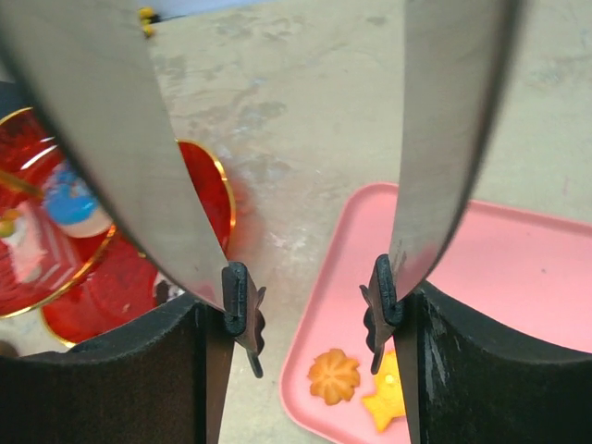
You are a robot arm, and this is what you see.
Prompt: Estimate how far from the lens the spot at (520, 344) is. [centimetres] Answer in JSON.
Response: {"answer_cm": 7.1}

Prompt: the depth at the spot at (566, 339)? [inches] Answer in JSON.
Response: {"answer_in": 11.1}

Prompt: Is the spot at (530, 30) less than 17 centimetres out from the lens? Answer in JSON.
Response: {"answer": false}

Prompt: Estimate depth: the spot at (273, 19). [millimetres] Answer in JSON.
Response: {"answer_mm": 530}

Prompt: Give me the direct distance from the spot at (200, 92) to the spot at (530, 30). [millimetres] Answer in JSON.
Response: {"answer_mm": 383}

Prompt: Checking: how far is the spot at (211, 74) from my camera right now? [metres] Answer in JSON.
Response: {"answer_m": 0.528}

